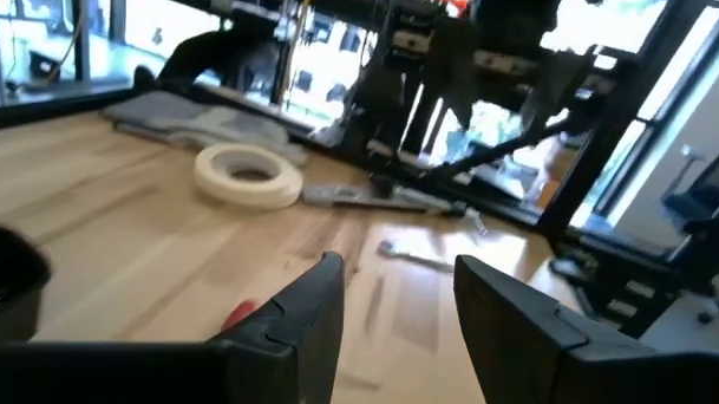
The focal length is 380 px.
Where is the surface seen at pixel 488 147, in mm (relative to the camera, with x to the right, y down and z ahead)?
(216, -92, 644)

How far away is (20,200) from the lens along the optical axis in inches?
13.85

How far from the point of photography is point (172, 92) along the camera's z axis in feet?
2.292

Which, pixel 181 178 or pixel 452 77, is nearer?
pixel 452 77

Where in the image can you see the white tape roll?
[249, 175]

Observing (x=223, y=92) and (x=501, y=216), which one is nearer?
(x=501, y=216)

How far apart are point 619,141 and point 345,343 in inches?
19.99

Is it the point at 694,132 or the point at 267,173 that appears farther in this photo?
the point at 694,132

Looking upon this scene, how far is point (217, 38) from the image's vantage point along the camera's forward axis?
7.624 feet

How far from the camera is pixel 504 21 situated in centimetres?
29.2

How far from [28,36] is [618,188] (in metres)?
4.617

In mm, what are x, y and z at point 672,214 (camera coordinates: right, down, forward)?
(1780, 71, 2164)

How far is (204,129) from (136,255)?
0.269m

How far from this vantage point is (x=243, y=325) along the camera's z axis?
6.5cm

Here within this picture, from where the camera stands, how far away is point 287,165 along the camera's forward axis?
0.504 m

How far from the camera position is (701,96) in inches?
95.89

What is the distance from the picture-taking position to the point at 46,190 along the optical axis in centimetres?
37.5

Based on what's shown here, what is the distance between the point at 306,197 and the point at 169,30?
3.674 m
